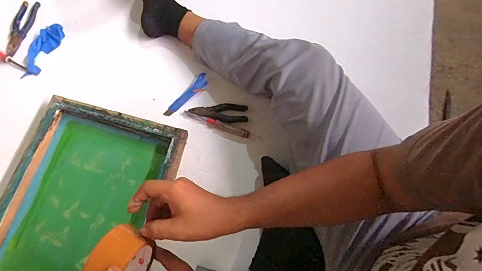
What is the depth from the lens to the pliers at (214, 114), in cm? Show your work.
Edges: (187, 110), (246, 110)
True span across the line of sight: about 15.2 cm
Span in the image = 246 - 187 = 59 px
Focal length: about 290 px
Depth = focal length * true span / span in the image = 290 * 15.2 / 59 = 74.7 cm
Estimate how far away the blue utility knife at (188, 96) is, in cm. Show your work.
Edges: (206, 73), (166, 116)
True span across the line of sight: about 15.5 cm
Span in the image = sqrt((206 - 166)^2 + (116 - 73)^2) = 59 px
Depth = focal length * true span / span in the image = 290 * 15.5 / 59 = 76.2 cm
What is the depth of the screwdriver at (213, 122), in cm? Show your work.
Edges: (184, 113), (249, 135)
True span across the line of sight: about 17.2 cm
Span in the image = sqrt((249 - 184)^2 + (135 - 113)^2) = 69 px
Depth = focal length * true span / span in the image = 290 * 17.2 / 69 = 72.3 cm
